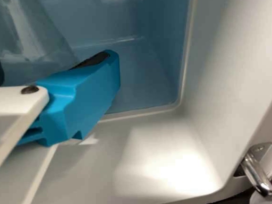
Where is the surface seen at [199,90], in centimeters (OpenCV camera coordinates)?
(4.4, -0.8, 14.4)

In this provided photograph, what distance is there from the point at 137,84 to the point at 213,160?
106mm

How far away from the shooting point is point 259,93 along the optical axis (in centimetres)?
8.6

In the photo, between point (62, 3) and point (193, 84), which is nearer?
point (193, 84)

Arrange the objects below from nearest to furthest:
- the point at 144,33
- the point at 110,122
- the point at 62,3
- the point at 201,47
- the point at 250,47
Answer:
the point at 250,47, the point at 201,47, the point at 110,122, the point at 62,3, the point at 144,33

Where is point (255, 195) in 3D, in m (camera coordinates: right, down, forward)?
(0.069, 0.054, 0.122)

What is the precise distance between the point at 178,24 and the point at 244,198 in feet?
0.46

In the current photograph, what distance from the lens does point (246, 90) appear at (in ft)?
0.31

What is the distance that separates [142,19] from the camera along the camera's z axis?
25.6 cm

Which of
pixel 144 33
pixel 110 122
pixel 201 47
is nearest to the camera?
pixel 201 47

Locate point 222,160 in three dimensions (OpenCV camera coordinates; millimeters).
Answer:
(52, 35, 125)

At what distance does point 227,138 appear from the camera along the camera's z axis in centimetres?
11.7

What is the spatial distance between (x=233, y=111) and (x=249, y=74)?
0.076 ft

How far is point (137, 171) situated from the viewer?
0.484ft

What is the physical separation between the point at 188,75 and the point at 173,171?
0.236 feet

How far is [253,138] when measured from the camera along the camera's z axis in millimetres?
97

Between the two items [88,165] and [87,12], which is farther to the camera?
[87,12]

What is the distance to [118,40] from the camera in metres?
0.27

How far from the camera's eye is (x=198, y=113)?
0.15 m

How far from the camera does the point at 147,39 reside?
261mm

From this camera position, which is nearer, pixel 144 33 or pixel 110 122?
pixel 110 122

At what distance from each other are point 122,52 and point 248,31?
185 mm

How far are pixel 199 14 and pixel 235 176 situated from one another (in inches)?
3.94
